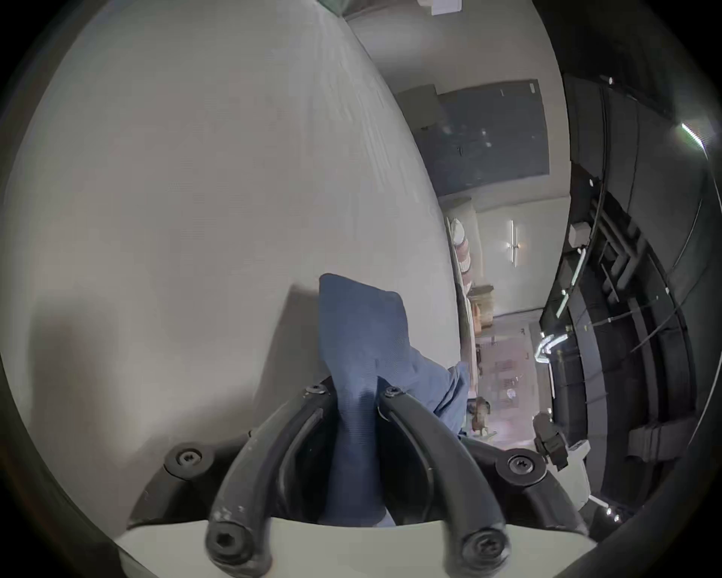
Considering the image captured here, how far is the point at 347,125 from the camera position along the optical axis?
26.8cm

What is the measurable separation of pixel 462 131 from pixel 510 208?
1.50m

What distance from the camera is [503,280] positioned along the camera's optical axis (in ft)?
13.47

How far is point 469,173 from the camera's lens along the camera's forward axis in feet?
8.27

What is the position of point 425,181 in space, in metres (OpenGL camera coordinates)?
(0.334, 0.565, -1.008)

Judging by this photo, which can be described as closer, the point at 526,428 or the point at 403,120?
the point at 403,120

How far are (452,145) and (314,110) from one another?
2952 mm

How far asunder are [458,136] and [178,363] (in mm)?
3178

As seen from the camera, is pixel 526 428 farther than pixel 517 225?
Yes

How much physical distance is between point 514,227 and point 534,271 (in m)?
1.47

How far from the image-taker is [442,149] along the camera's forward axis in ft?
7.71

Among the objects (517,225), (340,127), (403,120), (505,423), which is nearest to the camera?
(340,127)

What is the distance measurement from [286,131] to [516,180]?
3553 millimetres

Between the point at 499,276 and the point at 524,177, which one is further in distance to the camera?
the point at 499,276

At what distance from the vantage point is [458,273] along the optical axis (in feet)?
7.96

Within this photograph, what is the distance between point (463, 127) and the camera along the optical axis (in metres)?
2.01

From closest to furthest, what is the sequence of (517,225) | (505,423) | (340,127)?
(340,127) < (517,225) < (505,423)

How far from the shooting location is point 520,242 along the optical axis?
3.20m

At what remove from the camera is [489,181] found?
252.6cm

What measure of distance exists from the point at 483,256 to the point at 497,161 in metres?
1.92

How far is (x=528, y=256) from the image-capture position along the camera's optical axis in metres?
3.40

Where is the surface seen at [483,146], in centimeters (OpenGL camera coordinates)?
(162.0, 189.4, -214.7)

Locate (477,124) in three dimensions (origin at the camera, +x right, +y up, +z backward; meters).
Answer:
(1.470, 2.082, -1.916)
